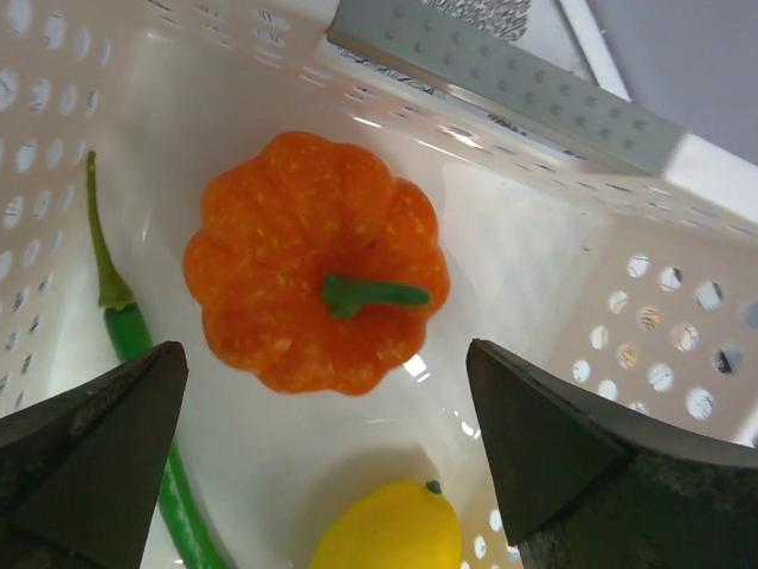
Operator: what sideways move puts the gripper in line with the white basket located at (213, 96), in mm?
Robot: 38 mm to the left.
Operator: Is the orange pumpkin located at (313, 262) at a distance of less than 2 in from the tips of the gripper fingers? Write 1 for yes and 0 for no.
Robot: 1
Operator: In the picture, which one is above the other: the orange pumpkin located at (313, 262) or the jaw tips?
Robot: The orange pumpkin located at (313, 262).
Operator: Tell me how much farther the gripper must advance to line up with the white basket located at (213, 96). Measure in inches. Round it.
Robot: About 3 in.
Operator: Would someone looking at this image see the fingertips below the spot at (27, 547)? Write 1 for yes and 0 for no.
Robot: 0.
